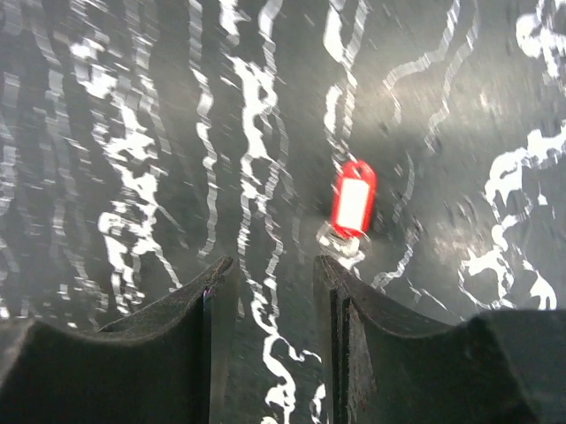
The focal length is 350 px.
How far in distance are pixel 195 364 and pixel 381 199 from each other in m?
0.16

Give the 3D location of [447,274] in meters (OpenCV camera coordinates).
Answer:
(0.101, 0.036, 0.213)

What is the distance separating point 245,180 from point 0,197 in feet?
0.84

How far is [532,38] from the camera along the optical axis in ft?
0.57

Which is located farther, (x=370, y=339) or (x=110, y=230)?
(x=110, y=230)

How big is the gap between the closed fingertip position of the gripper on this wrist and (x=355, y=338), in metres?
0.07

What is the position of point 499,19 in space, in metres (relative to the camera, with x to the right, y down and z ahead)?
(0.111, -0.100, 0.176)

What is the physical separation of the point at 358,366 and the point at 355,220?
0.14 metres

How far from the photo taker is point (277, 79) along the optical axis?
0.22m

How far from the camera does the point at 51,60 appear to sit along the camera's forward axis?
0.893 ft

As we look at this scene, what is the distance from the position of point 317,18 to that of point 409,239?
144 mm

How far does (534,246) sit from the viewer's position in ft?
0.64

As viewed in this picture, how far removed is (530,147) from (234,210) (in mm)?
183

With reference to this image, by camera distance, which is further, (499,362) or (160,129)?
(160,129)

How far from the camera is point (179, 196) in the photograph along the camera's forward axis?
262mm

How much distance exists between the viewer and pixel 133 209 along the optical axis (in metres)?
0.28

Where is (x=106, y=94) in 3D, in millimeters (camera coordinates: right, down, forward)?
(-135, -92, 263)

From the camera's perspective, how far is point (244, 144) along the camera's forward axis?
236 mm

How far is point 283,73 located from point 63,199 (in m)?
0.22

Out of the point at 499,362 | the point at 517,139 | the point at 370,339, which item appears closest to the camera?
the point at 499,362

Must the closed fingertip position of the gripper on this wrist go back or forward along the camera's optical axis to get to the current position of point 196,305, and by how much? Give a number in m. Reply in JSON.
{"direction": "back", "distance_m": 0.060}

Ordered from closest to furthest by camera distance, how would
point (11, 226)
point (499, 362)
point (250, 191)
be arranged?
1. point (499, 362)
2. point (250, 191)
3. point (11, 226)

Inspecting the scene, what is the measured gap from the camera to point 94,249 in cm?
30.3

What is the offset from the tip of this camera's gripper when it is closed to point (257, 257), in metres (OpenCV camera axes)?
(-0.011, 0.014, 0.103)

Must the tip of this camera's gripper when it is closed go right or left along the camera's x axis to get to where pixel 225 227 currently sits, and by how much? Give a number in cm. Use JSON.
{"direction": "left", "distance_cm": 3.4}

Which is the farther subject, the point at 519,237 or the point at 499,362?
the point at 519,237

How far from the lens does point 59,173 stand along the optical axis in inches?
11.65
